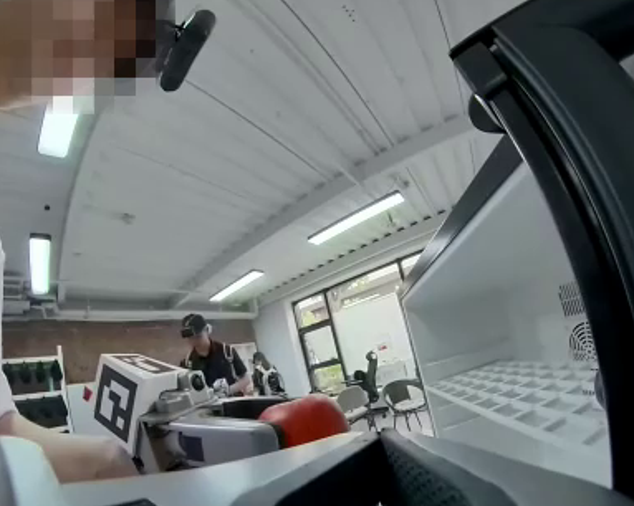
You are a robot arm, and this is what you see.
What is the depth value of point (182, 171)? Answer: approximately 2.18 m
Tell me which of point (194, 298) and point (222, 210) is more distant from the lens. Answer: point (194, 298)
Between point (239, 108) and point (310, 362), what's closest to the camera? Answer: point (239, 108)
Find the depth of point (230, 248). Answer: approximately 3.44 m
